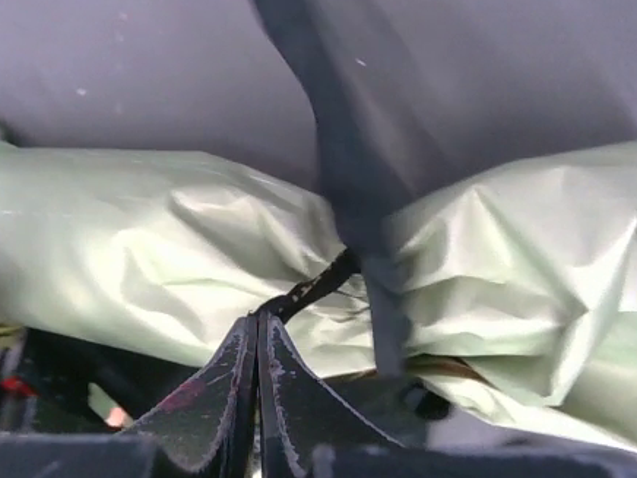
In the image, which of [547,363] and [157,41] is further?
[157,41]

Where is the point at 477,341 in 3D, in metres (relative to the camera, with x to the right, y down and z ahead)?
(0.055, 0.036, 0.204)

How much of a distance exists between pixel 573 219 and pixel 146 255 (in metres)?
0.156

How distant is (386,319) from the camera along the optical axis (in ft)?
0.697

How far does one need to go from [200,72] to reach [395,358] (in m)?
0.180

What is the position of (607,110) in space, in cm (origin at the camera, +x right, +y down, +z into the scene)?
(11.3, -5.0, 23.3)

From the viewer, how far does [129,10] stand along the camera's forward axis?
305 mm

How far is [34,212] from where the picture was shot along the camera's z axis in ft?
0.802

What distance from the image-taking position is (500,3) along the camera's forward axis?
0.238 m

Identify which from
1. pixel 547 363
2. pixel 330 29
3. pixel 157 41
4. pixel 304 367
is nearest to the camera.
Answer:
pixel 304 367

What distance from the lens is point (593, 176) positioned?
186 millimetres

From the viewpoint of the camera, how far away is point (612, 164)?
0.188 m

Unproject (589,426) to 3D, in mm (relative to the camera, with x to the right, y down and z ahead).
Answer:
(91, 63, 198)

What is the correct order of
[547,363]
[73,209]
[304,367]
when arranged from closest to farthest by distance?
1. [304,367]
2. [547,363]
3. [73,209]

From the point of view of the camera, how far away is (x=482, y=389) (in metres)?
0.205

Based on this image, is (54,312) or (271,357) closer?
(271,357)

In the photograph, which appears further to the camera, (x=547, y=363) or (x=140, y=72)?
(x=140, y=72)

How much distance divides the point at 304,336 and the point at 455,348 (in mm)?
60

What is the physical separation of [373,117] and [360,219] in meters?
0.061

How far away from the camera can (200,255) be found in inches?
8.73

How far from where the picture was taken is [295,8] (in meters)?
0.269

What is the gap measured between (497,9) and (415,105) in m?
0.050

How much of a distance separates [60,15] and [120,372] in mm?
208
